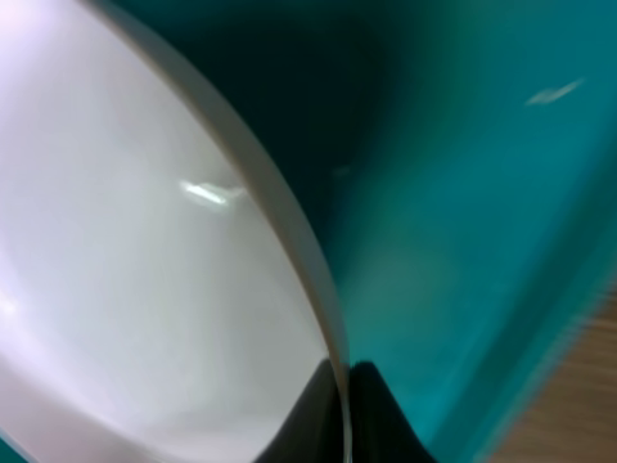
[request] Determine whether the surface at (523, 365) is located at a distance greater than 8 cm from the camera. True or false?
[reply] True
[request] Determine whether the surface at (84, 215) is located at a distance greater than 30 cm from the camera. True or false?
[reply] False
[request] Determine whether the surface at (67, 79) is located at a distance greater than 19 cm from the camera. True or false?
[reply] False
[request] Determine whether the surface at (552, 73) is located at a distance greater than 20 cm from the camera. True or false?
[reply] False
[request] Determine whether the surface at (537, 44) is located at a distance greater than 4.4 cm from the camera. True or false?
[reply] True
[request] Determine whether the surface at (50, 355) is located at a distance greater than 40 cm from the camera. True or false?
[reply] False
